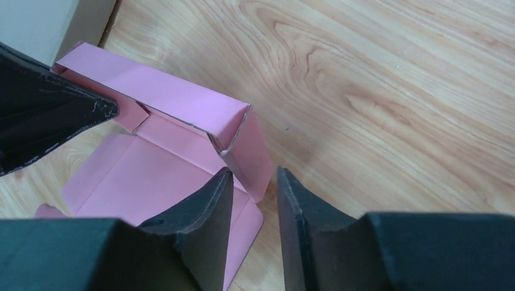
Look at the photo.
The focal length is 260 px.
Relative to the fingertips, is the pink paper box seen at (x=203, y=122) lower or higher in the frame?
Higher.

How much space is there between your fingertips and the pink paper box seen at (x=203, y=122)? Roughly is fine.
45 mm.

